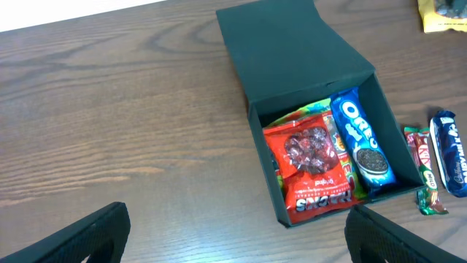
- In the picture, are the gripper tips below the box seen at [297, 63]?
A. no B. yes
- B
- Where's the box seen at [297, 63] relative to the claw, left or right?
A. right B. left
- A
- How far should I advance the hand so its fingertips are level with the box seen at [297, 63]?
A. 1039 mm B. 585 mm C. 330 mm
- C
